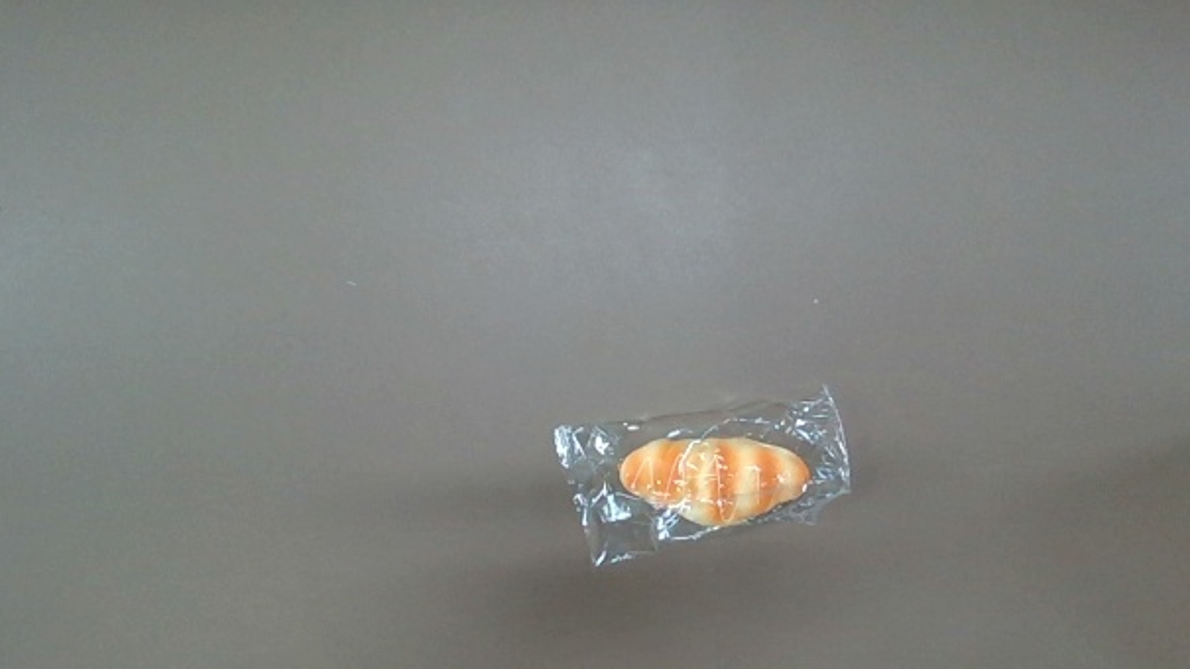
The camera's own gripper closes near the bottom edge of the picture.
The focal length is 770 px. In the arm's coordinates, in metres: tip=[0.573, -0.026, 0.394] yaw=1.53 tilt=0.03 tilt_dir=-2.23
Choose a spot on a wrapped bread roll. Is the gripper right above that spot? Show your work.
Wrapped bread roll: at (711, 477)
Where the gripper would land: (620, 403)
Gap right in the picture ≈ 0.062 m
Gap up in the picture ≈ -0.048 m
Picture right, in the arm's axes = (cos(yaw), sin(yaw)) = (cos(1.53), sin(1.53)) = (0.041, 0.999)
Picture up, in the arm's axes = (-sin(yaw), cos(yaw)) = (-0.999, 0.041)
Move = gap right × picture right + gap up × picture up = 0.062 × (0.041, 0.999) + (-0.048) × (-0.999, 0.041) = (0.050, 0.060) m
New position = tip + move = (0.573, -0.026) + (0.050, 0.060) = (0.623, 0.034) m
Length of the move = √(0.050² + 0.060²) = 0.078 m
Lined up (within 0.02 m)? 0.078 ≥ 0.02, so no
